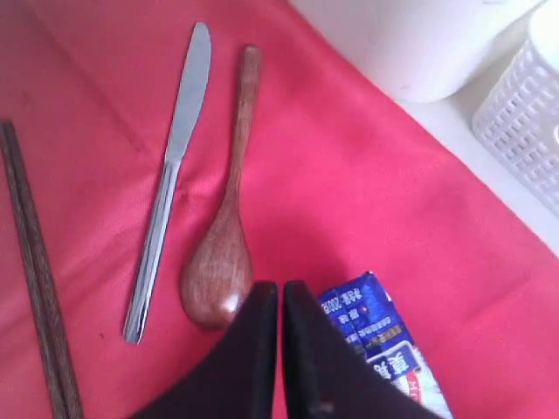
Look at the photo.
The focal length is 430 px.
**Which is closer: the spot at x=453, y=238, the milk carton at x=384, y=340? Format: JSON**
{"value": "milk carton at x=384, y=340"}

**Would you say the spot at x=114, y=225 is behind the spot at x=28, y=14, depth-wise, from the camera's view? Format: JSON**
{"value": false}

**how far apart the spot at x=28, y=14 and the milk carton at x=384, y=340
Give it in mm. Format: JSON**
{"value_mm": 307}

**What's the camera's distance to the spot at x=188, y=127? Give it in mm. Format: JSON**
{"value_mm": 274}

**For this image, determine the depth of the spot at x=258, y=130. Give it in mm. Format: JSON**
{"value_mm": 272}

